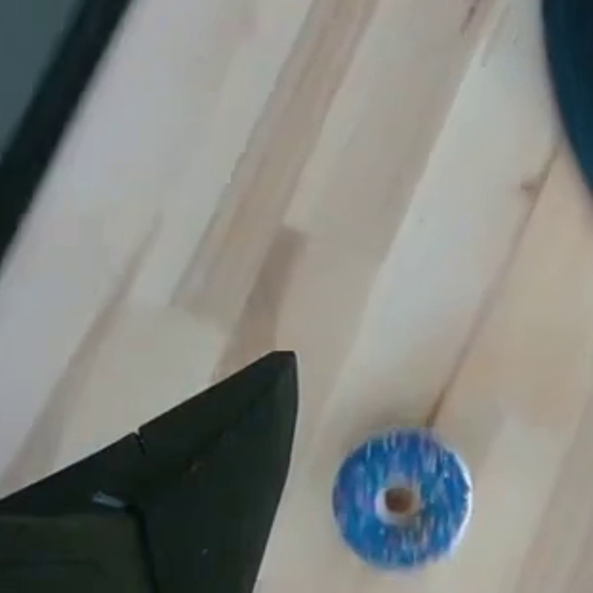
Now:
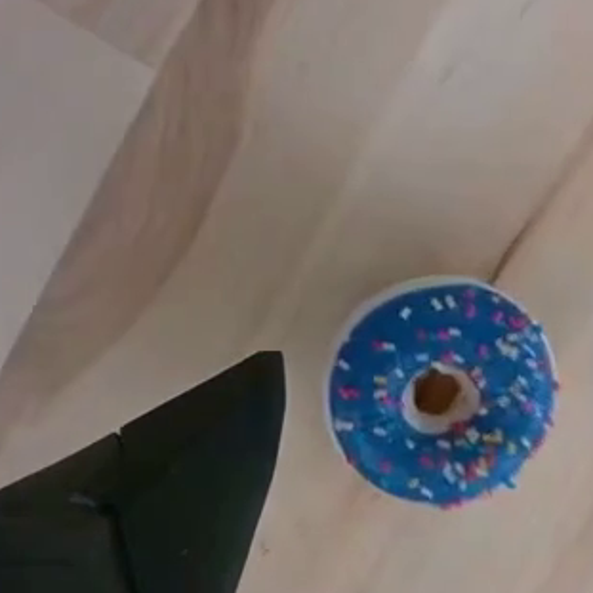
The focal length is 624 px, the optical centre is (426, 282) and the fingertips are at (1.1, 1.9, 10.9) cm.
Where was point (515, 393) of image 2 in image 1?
[442, 496]
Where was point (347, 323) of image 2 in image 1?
[342, 459]
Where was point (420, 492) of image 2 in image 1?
[389, 557]
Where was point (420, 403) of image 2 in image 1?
[387, 506]
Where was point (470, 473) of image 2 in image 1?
[417, 545]
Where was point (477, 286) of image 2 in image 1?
[413, 431]
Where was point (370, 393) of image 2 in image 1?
[357, 501]
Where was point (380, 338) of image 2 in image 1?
[362, 467]
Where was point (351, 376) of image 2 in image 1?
[346, 491]
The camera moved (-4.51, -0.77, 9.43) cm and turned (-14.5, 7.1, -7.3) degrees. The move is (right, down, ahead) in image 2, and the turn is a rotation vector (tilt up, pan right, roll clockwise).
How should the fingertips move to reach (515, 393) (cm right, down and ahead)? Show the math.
In image 1: (442, 496)
Lens distortion: small
Corrected for the turn = (442, 496) rotated by (14.5, -7.1, 7.3) degrees = (349, 327)
Parallax in x = 349 − 515 = -166 px
Pixels from centre = 349 − 426 = -77 px
Depth = (focal length × move right − pixels from centre × move ahead) ÷ parallax = (624 × (-4.51) − (-77) × 9.43) ÷ (-166) = (-2814.24 − (-726.11)) ÷ (-166) = -2088.13 ÷ (-166) = 12.6 cm
Right of the camera = (x − centre x) × depth ÷ focal length = (515 − 426) × 12.6 ÷ 624 = 1.8 cm
Down from the camera = (y − centre y) × depth ÷ focal length = (393 − 282) × 12.6 ÷ 624 = 2.2 cm
From the fingertips = (right, down, depth) − fingertips = (1.8, 2.2, 12.6) − (1.1, 1.9, 10.9) = (0.7, 0.3, 1.7) cm
Is that point where the fingertips would close? maybe
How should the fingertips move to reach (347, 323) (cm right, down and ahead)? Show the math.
In image 1: (342, 459)
Lens distortion: small
Corrected for the turn = (342, 459) rotated by (14.5, -7.1, 7.3) degrees = (254, 282)
Parallax in x = 254 − 347 = -93 px
Pixels from centre = 254 − 426 = -172 px
Depth = (focal length × move right − pixels from centre × move ahead) ÷ parallax = (624 × (-4.51) − (-172) × 9.43) ÷ (-93) = (-2814.24 − (-1621.96)) ÷ (-93) = -1192.28 ÷ (-93) = 12.8 cm
Right of the camera = (x − centre x) × depth ÷ focal length = (347 − 426) × 12.8 ÷ 624 = -1.6 cm
Down from the camera = (y − centre y) × depth ÷ focal length = (323 − 282) × 12.8 ÷ 624 = 0.8 cm
From the fingertips = (right, down, depth) − fingertips = (-1.6, 0.8, 12.8) − (1.1, 1.9, 10.9) = (-2.7, -1.1, 1.9) cm
Is that point where the fingertips would close? no
